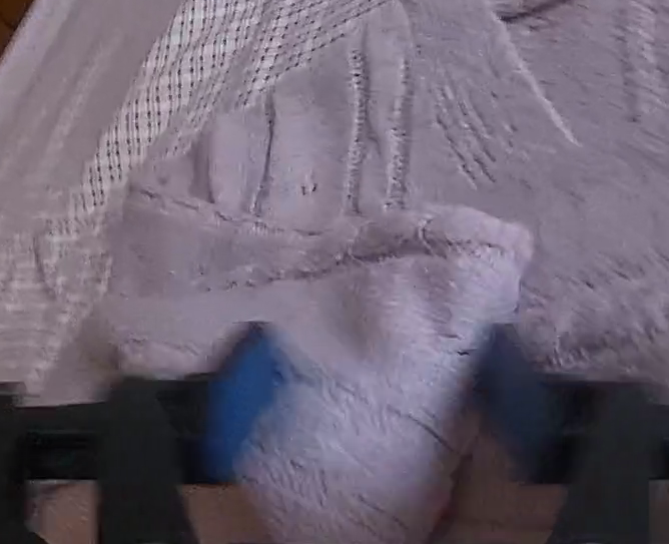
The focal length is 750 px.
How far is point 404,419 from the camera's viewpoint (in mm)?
149

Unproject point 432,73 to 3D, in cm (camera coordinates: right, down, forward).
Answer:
(3.3, -6.6, 24.4)

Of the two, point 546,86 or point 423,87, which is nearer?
point 546,86

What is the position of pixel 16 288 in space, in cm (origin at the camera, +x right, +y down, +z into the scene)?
(-20.0, 1.5, 44.2)

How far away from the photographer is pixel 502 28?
0.754 ft

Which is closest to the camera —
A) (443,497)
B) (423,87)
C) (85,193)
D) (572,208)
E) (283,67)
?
(443,497)

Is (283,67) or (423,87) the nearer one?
(423,87)

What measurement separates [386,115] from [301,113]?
0.047 meters

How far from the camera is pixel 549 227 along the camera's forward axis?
0.190m

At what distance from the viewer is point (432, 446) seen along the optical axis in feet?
0.486

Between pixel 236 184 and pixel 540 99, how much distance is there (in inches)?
5.17

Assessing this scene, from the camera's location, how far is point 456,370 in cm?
14.8

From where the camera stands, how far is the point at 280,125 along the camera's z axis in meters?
0.290

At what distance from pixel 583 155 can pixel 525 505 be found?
9.8 centimetres

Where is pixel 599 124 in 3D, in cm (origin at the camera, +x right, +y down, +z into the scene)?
(7.2, -3.9, 19.1)

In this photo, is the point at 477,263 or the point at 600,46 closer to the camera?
the point at 477,263

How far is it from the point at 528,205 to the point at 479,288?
0.055 metres

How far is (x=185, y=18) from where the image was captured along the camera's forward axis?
0.395 metres

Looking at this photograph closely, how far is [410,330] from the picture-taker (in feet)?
0.493

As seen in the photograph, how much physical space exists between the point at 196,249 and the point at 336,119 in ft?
0.230

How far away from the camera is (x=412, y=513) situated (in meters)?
0.148

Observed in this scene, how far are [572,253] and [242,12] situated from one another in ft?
0.852

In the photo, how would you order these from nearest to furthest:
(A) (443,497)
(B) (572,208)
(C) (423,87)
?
(A) (443,497) < (B) (572,208) < (C) (423,87)
